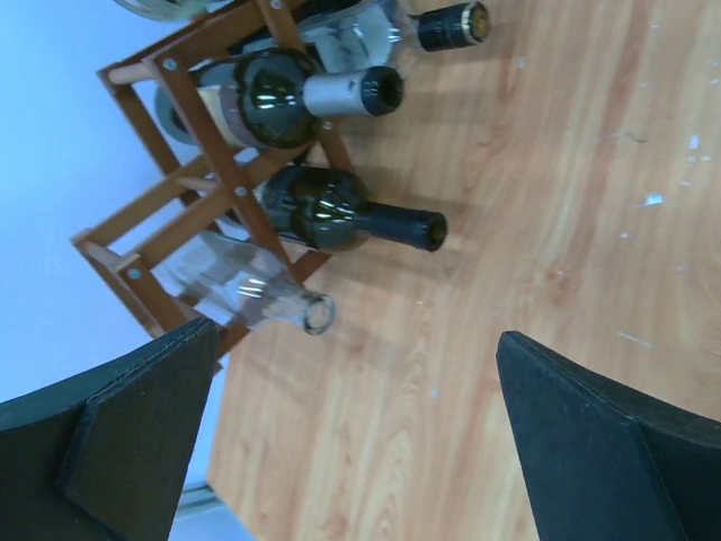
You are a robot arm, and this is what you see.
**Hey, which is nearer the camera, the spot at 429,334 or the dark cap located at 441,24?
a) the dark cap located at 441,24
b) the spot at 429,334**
a)

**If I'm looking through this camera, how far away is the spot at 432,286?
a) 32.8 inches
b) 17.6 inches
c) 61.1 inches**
b)

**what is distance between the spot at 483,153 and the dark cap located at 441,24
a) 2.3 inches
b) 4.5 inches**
b)

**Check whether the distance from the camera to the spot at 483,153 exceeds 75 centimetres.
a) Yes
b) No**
b)

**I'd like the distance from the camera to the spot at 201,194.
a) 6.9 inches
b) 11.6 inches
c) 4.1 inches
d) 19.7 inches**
d)

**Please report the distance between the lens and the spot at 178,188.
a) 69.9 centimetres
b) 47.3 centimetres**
b)

